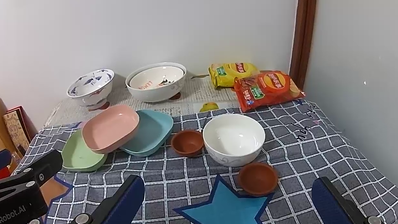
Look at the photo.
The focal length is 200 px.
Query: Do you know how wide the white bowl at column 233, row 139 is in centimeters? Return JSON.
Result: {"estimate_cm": 12.0}
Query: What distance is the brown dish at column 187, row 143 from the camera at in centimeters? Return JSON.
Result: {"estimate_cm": 42.8}
